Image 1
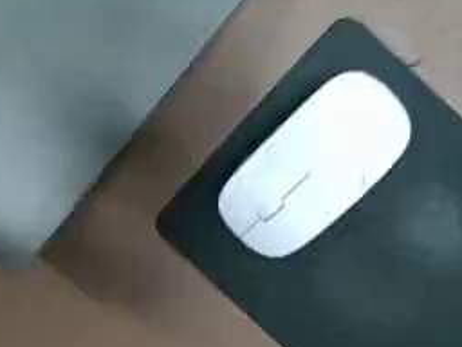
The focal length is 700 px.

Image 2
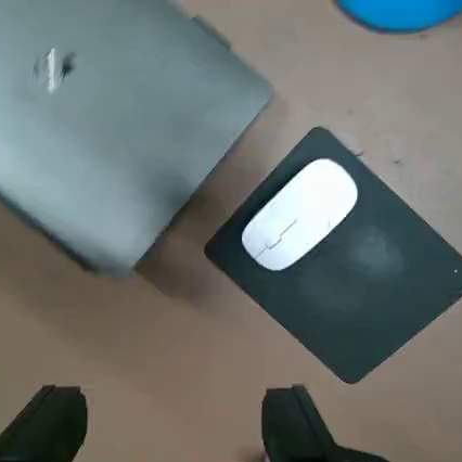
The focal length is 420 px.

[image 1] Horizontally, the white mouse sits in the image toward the right.
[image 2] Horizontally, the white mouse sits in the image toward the right.
